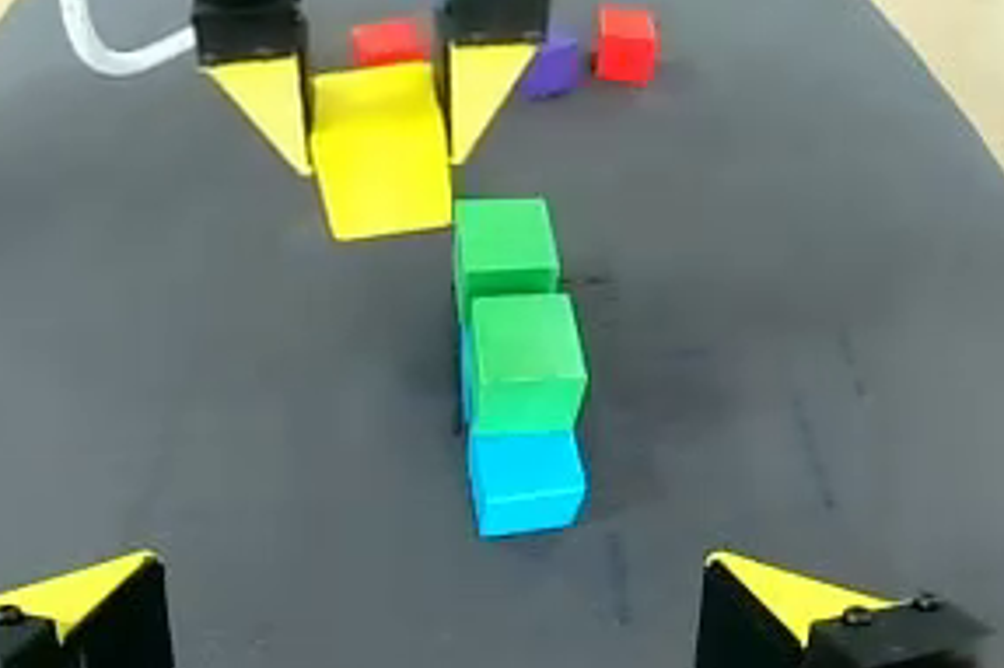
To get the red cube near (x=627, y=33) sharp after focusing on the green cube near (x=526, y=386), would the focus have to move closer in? No.
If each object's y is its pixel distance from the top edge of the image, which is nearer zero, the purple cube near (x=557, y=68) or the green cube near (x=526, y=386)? The purple cube.
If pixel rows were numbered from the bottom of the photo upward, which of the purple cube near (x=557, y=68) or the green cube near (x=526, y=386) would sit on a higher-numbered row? The purple cube.
